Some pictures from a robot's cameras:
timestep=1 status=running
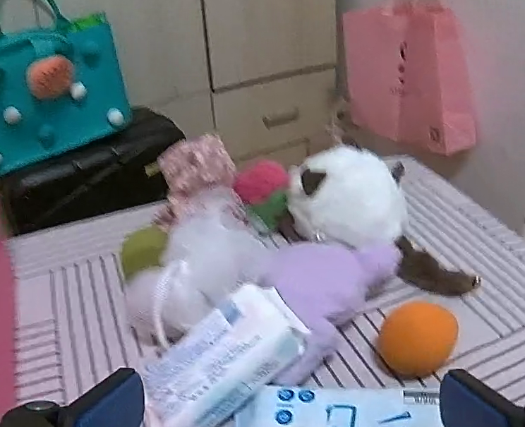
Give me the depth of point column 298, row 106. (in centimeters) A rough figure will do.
about 128 cm

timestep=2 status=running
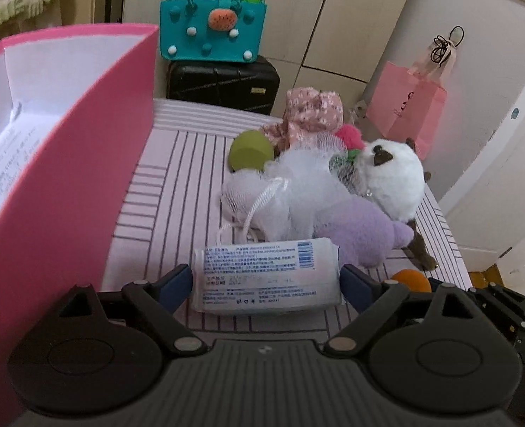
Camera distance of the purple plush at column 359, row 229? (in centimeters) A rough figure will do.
about 18 cm

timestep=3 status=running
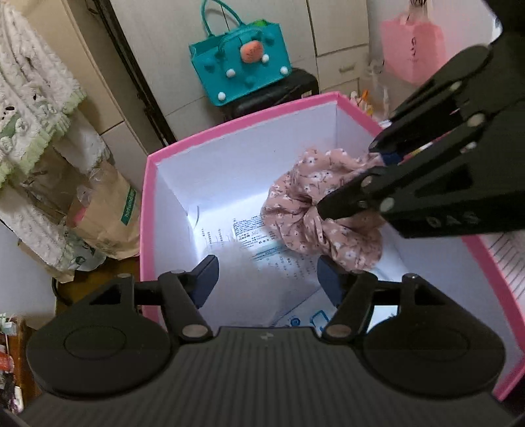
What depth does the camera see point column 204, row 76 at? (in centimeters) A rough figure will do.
about 63 cm

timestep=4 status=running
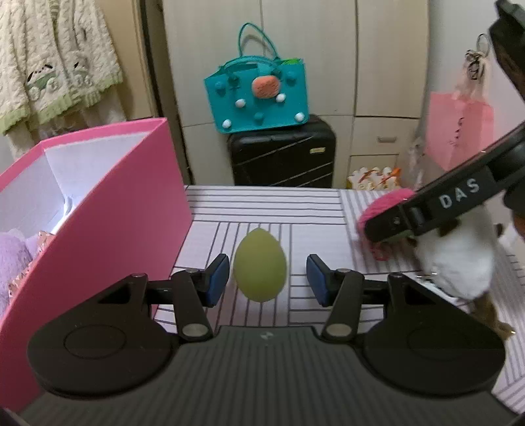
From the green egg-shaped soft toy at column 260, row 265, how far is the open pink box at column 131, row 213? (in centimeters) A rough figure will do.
about 9 cm

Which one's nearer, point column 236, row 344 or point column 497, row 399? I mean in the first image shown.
point column 497, row 399

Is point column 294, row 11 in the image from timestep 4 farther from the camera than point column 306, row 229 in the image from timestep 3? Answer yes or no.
yes

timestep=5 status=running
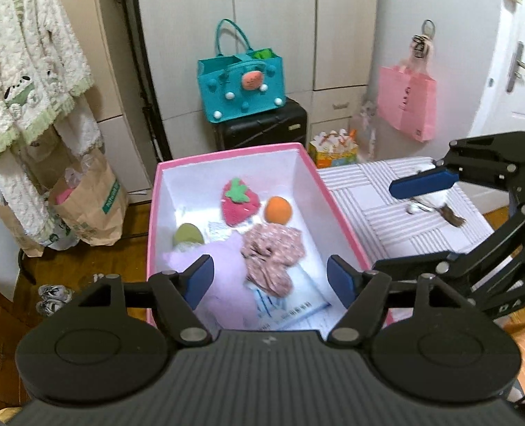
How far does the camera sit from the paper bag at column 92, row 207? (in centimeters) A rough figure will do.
about 83 cm

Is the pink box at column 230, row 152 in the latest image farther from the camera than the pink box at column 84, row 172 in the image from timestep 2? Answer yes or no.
yes

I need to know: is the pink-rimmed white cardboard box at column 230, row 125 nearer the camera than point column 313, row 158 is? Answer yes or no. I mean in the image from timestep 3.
no

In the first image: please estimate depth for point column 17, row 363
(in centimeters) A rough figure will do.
about 28 cm

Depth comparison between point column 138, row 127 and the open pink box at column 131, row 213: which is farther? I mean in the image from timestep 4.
point column 138, row 127

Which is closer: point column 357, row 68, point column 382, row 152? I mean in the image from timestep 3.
point column 382, row 152

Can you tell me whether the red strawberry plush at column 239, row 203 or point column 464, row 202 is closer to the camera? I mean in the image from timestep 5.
the red strawberry plush at column 239, row 203

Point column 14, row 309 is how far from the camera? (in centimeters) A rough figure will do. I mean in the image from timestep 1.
about 33 cm

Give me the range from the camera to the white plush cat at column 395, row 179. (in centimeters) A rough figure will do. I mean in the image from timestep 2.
about 21 cm

